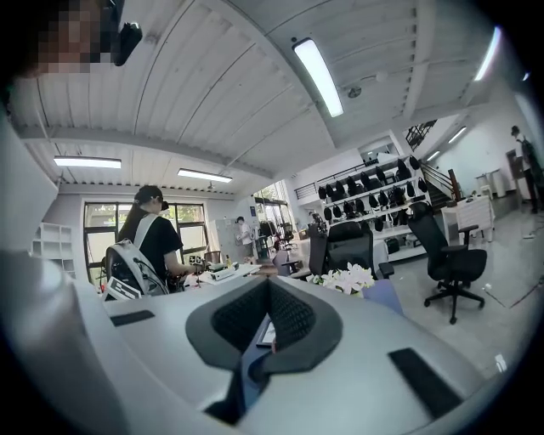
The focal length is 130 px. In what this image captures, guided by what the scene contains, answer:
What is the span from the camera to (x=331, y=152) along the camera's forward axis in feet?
9.369

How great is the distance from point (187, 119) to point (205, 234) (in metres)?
3.527

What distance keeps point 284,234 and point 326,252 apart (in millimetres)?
4587

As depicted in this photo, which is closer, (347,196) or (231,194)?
(347,196)

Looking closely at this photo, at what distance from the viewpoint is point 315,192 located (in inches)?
244.92

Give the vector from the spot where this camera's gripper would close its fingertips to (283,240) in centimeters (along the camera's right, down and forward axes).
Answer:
(57.7, 109.7, 554.5)

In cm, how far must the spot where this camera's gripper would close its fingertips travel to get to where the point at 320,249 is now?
143.5

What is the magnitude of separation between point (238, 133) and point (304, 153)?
69.92 inches

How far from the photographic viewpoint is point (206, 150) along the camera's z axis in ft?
7.165

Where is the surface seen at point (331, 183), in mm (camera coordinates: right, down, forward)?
(1213, -604, 2371)

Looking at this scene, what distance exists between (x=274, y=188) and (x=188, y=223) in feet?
12.705

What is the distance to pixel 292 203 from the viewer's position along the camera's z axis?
248.89 inches

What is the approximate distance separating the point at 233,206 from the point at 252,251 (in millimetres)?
1854

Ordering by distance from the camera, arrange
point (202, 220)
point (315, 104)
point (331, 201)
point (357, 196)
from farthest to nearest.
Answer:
point (202, 220), point (331, 201), point (357, 196), point (315, 104)

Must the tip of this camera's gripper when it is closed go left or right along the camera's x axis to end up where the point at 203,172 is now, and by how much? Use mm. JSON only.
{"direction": "left", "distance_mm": 1325}

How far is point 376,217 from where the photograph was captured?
190.0 centimetres

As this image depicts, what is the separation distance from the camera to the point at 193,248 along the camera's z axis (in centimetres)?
365.1

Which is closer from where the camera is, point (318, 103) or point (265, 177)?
point (318, 103)

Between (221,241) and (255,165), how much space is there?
238.7 centimetres

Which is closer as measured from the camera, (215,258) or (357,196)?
(357,196)

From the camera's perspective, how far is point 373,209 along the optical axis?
2043mm

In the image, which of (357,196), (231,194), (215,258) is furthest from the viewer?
(231,194)

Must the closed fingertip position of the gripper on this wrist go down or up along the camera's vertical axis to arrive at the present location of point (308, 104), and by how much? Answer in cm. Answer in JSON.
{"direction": "up", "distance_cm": 158.5}

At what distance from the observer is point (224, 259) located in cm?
359.3

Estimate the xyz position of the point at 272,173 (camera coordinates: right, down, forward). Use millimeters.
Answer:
(52, -1240, 3811)

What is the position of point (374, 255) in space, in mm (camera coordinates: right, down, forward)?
(1454, 576, 1470)

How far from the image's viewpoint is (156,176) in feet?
7.838
